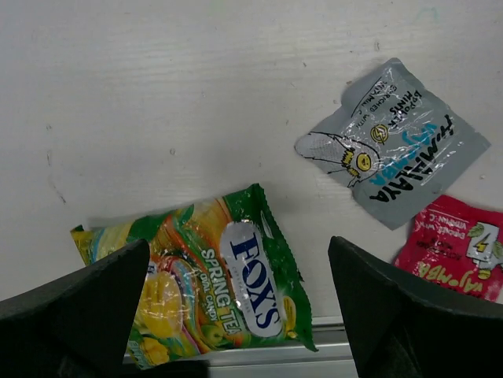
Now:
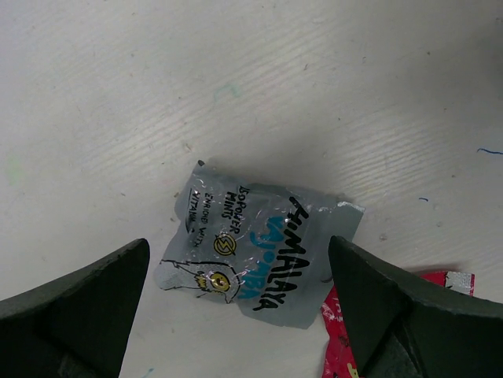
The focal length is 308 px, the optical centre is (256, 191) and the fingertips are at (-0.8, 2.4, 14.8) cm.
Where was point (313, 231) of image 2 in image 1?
[448, 148]
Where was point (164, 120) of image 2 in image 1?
[370, 15]
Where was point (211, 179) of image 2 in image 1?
[398, 76]
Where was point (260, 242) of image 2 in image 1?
[409, 141]
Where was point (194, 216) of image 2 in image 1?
[369, 101]
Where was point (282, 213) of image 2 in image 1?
[437, 124]
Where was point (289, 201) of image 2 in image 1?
[444, 117]
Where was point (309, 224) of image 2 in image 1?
[450, 140]
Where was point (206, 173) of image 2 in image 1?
[398, 69]
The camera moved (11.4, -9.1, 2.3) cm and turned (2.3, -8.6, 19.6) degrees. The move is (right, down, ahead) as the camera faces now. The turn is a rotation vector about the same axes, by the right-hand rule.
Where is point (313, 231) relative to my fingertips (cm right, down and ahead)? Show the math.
Match in image 1: (448, 148)
Lens distortion: small
Corrected for the turn = (448, 148) rotated by (-2.3, 8.6, -19.6) degrees = (489, 80)
Disparity in x = 489 − 313 = 176 px
Pixels from centre = 489 − 256 = 233 px
Depth = (focal length × move right − pixels from centre × move ahead) ÷ disparity = (308 × 11.4 − 233 × 2.3) ÷ 176 = (3511.2 − 535.9) ÷ 176 = 2975.3 ÷ 176 = 16.9 cm
Right of the camera = (x − centre x) × depth ÷ focal length = (313 − 256) × 16.9 ÷ 308 = 3.1 cm
Down from the camera = (y − centre y) × depth ÷ focal length = (231 − 191) × 16.9 ÷ 308 = 2.2 cm
Offset = (right, down, depth) − fingertips = (3.1, 2.2, 16.9) − (-0.8, 2.4, 14.8) = (3.9, -0.2, 2.1) cm
Between the fingers? no
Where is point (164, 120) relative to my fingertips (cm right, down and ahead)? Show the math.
Match in image 1: (370, 15)
Lens distortion: small
Corrected for the turn = (370, 15) rotated by (-2.3, 8.6, -19.6) degrees = (354, -14)
Disparity in x = 354 − 164 = 190 px
Pixels from centre = 354 − 256 = 98 px
Depth = (focal length × move right − pixels from centre × move ahead) ÷ disparity = (308 × 11.4 − 98 × 2.3) ÷ 190 = (3511.2 − 225.4) ÷ 190 = 3285.8 ÷ 190 = 17.3 cm
Right of the camera = (x − centre x) × depth ÷ focal length = (164 − 256) × 17.3 ÷ 308 = -5.2 cm
Down from the camera = (y − centre y) × depth ÷ focal length = (120 − 191) × 17.3 ÷ 308 = -4.0 cm
Offset = (right, down, depth) − fingertips = (-5.2, -4.0, 17.3) − (-0.8, 2.4, 14.8) = (-4.4, -6.4, 2.5) cm
Between the fingers? no
